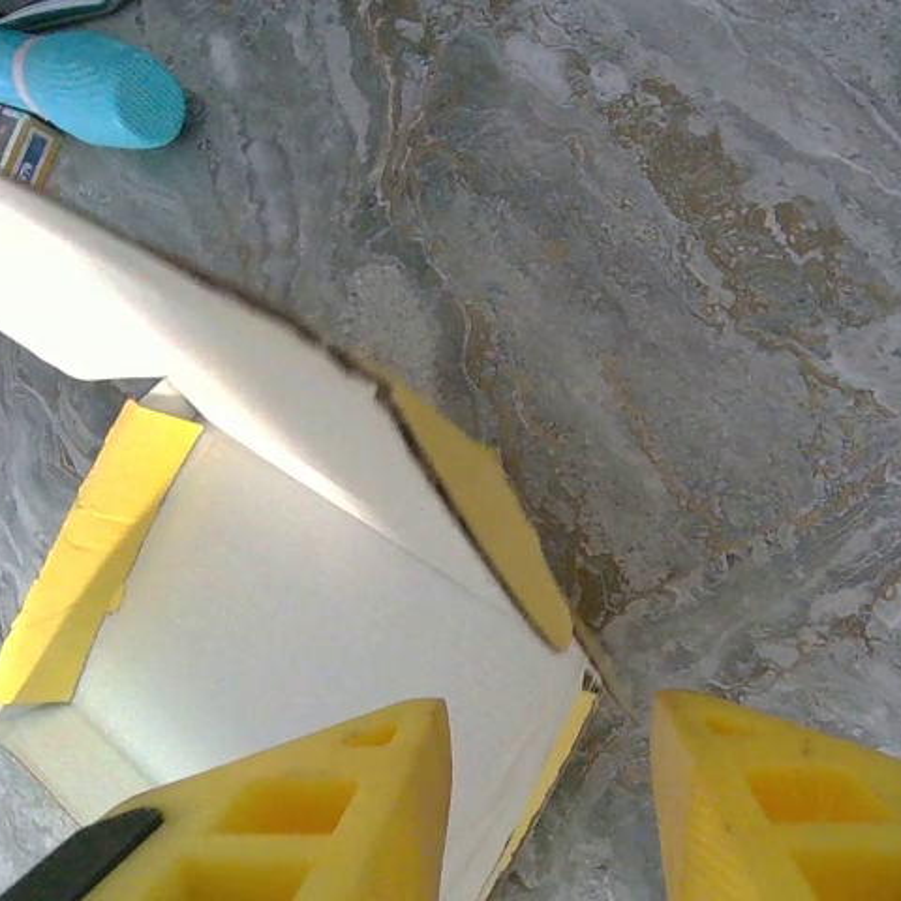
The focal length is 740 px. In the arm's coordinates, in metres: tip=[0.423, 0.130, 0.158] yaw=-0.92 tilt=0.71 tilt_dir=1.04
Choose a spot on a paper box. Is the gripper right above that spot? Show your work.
Paper box: at (288, 554)
Spot straight below the gripper: (691, 654)
Offset right in the image ~ -0.148 m
Offset up in the image ~ 0.036 m
Image right, in the arm's axes = (cos(yaw), sin(yaw)) = (cos(-0.92), sin(-0.92)) = (0.606, -0.796)
Image up, in the arm's axes = (-sin(yaw), cos(yaw)) = (0.796, 0.606)
Move = offset right * image right + offset up * image up = -0.148 * (0.606, -0.796) + 0.036 * (0.796, 0.606) = (-0.061, 0.140) m
Goal = tip + move = (0.423, 0.130) + (-0.061, 0.140) = (0.362, 0.270) m
Length of the move = sqrt((-0.061)**2 + 0.140**2) = 0.153 m
Lined up (within 0.02 m)? 0.153 >= 0.02, so no
